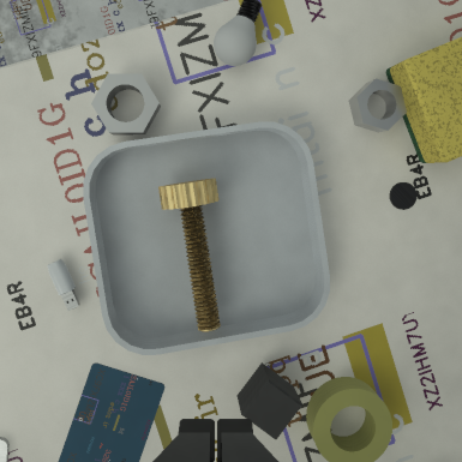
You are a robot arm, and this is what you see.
The lateral and vertical move bringing the gripper in line with the roll of tape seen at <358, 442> is 4.0in right and 5.9in down.
With the gripper as reference, the coin sits to the right.
To aim the arm at the nut seen at <118, 87>, jog it 2.6in left and 3.9in up.
The left/right gap between the gripper fingers and the bulb measures 0.6in right.
The roll of tape lies ahead of the gripper tips, along the gripper axis, by 7.5in.
The side-to-side move that centers the gripper on the cube seen at <269, 401> is 1.4in right.
Aligning the TCP with the bolt requires a shift to the left.
